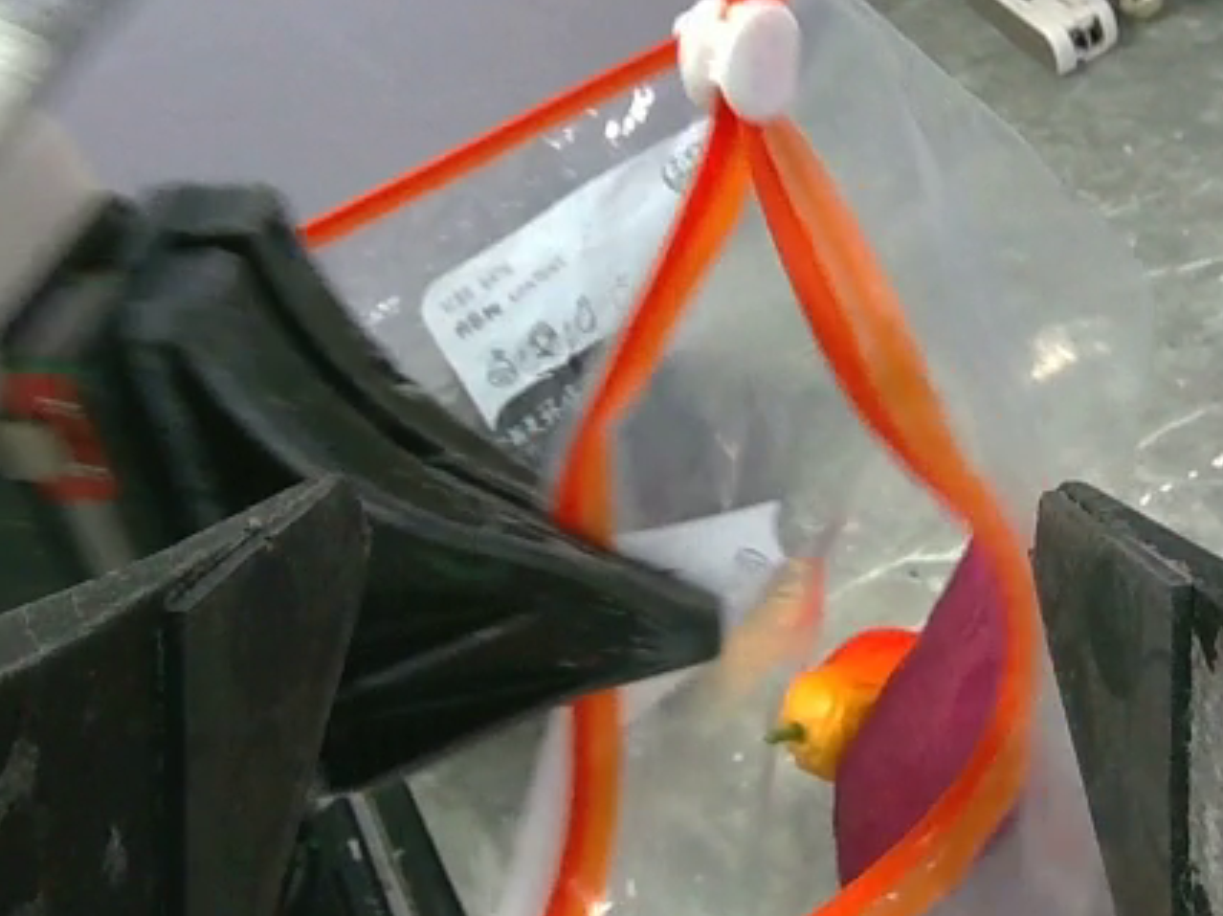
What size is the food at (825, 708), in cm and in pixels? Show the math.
True size ~ 4.7 cm
Opposite edges: (795, 758), (872, 631)
Size in pixels = sqrt((872 - 795)**2 + (758 - 631)**2) = 149 px
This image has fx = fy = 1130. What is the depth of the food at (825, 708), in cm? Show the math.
Distance from the camera = focal length * true size / size in pixels = 1130 * 4.7 / 149 = 35.6 cm
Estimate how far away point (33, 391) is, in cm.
14.1
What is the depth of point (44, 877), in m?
0.079
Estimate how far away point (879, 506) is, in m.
0.464
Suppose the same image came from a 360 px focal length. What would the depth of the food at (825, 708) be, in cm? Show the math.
Distance from the camera = focal length * true size / size in pixels = 360 * 4.7 / 149 = 11.4 cm
